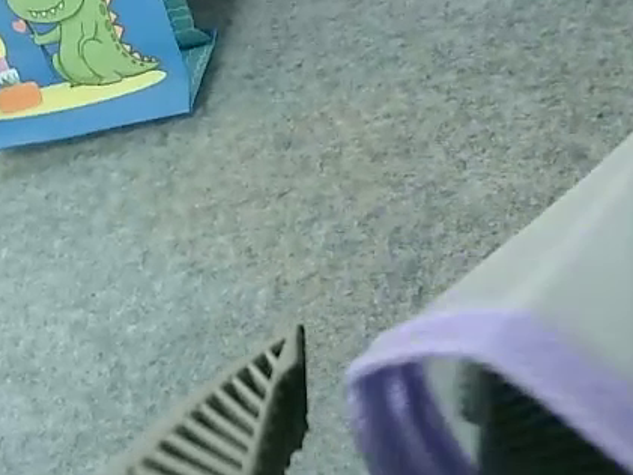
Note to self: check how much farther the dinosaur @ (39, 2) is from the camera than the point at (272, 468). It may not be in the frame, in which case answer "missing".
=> 13.8 inches
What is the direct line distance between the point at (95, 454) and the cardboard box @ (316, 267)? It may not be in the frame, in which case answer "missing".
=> missing
